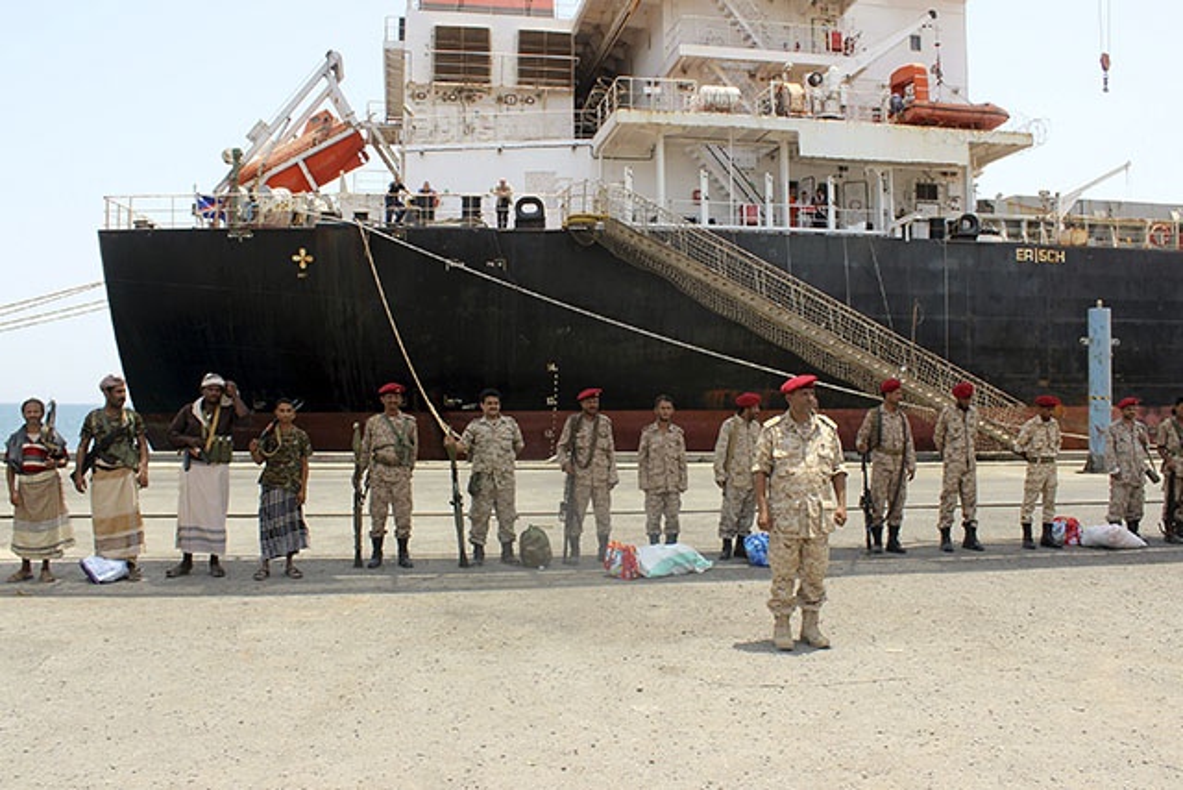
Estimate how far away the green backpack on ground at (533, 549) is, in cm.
690.6
